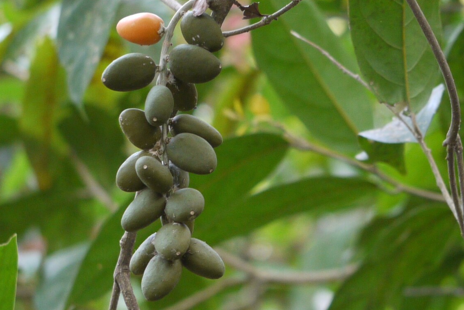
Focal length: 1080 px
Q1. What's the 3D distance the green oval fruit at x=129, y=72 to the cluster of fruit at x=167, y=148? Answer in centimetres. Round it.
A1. about 3 cm

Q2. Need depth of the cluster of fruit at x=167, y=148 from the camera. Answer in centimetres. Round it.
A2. about 39 cm

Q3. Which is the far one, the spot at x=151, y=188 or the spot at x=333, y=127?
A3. the spot at x=333, y=127

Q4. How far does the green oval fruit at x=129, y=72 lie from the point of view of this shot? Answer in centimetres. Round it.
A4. about 40 cm

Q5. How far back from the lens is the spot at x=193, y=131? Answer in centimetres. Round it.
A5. about 40 cm

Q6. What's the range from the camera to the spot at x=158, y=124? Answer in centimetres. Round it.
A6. about 39 cm

